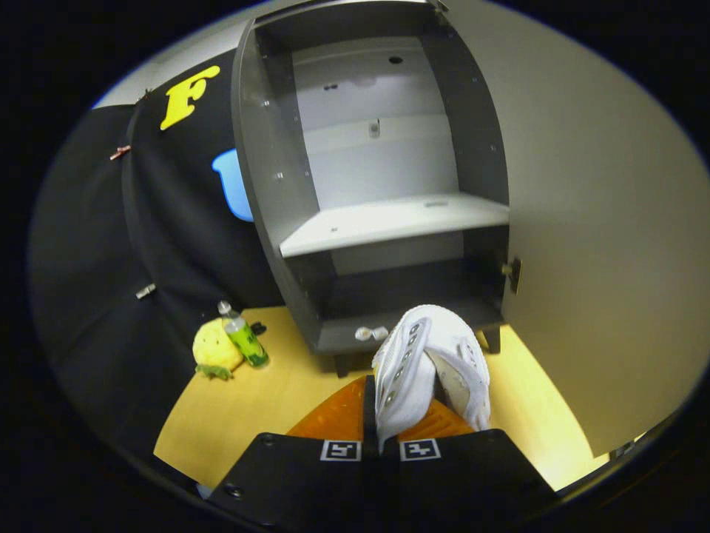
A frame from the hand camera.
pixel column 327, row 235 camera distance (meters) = 0.311
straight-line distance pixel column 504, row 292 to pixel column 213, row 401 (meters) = 0.637
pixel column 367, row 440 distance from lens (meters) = 0.069
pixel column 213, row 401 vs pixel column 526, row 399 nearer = pixel column 526, row 399
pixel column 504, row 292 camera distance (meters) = 0.320
